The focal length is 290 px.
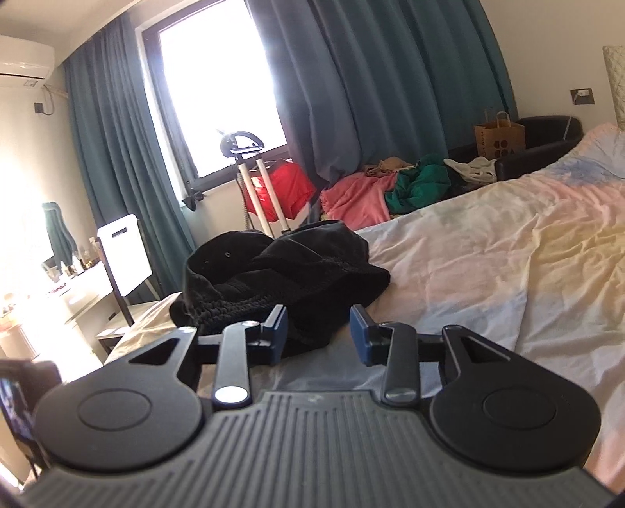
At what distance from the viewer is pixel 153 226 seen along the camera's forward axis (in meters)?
1.711

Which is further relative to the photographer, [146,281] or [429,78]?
[146,281]

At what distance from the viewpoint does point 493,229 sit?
1.792ft

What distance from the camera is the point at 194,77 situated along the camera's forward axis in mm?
1643

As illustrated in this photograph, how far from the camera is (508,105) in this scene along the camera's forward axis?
1547 millimetres

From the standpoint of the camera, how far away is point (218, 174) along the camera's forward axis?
5.966 feet

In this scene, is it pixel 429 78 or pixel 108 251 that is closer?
pixel 108 251

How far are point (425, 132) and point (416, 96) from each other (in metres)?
0.229

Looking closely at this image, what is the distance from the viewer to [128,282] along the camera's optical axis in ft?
4.079

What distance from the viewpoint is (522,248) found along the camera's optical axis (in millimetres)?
450

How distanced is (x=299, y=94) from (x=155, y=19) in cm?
137.2

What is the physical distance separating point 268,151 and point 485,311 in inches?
66.61

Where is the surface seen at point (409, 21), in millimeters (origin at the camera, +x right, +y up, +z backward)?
(584, 1424, -1397)

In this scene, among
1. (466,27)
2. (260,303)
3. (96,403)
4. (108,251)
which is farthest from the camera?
(466,27)

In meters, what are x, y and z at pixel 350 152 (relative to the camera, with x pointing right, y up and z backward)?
(0.188, 0.527, -1.628)

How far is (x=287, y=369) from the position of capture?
0.380 metres

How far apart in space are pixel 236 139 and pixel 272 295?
0.979 meters

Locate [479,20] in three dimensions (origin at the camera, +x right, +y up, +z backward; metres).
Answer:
(1.116, 1.548, -1.329)

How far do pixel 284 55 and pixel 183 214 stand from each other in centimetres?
119.5

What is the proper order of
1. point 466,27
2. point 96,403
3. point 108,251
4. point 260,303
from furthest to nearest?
point 466,27, point 108,251, point 260,303, point 96,403

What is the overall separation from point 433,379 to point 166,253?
73.75 inches

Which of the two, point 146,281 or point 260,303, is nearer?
point 260,303

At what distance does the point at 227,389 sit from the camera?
6.0 centimetres
